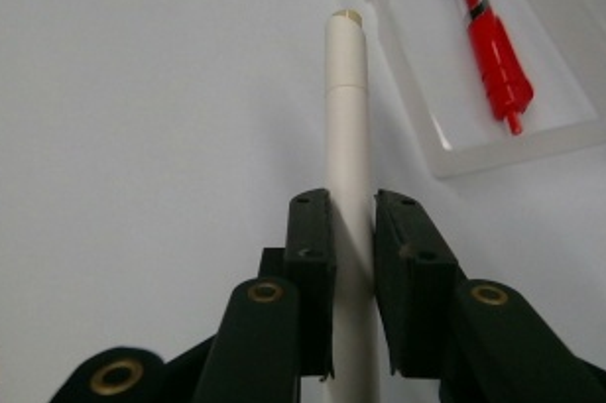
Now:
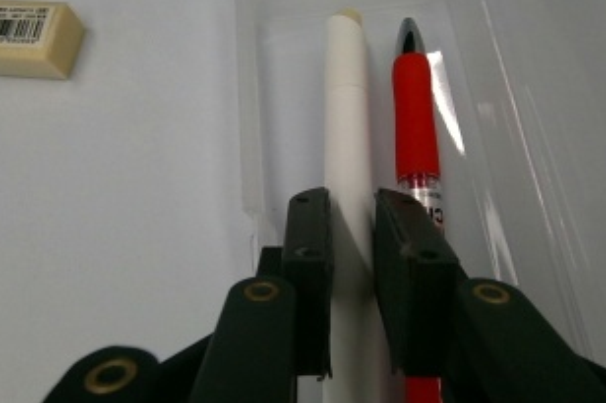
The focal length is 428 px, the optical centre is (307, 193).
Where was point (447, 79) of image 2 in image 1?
out of view
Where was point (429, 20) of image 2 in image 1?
out of view
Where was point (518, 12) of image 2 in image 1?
out of view
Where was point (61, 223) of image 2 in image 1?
[232, 14]
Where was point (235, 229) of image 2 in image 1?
[348, 2]
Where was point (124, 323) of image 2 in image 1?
[288, 54]
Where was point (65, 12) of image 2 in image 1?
out of view
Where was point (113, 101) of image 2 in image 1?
out of view
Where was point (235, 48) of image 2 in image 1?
out of view
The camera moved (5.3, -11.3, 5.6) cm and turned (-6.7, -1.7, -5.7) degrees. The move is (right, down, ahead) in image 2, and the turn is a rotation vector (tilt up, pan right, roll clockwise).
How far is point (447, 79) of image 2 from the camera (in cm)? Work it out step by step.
In image 1: out of view, so can't triangulate
Estimated depth: about 13.1 cm
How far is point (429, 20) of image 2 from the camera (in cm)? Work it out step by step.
In image 1: out of view, so can't triangulate
Estimated depth: about 13.9 cm
